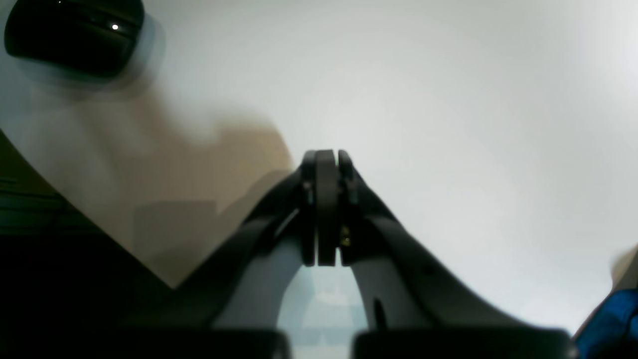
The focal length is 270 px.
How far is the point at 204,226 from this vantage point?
16.1 cm

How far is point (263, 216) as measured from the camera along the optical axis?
0.267 feet

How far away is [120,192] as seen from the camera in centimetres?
17.1

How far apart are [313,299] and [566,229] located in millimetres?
140

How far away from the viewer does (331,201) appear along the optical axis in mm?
94

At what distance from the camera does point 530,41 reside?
158 millimetres

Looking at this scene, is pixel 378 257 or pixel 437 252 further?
pixel 437 252

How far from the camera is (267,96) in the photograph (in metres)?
0.17

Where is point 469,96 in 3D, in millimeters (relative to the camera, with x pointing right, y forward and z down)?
(84, 156, -50)

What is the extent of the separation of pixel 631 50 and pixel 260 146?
22.2 cm

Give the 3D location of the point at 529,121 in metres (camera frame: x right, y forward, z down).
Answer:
(0.115, 0.151, -0.034)

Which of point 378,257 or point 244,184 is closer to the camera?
point 378,257

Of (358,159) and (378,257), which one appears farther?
(358,159)

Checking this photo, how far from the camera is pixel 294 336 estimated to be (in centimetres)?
14.6

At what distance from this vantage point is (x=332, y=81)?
0.548 ft

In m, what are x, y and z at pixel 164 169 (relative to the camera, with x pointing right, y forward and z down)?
(-0.100, 0.170, -0.008)

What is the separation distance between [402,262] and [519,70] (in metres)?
0.16

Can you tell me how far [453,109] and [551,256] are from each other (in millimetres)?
93

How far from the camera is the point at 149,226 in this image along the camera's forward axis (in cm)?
16.5

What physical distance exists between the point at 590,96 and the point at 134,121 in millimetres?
276

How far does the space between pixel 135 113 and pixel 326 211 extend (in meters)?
0.16
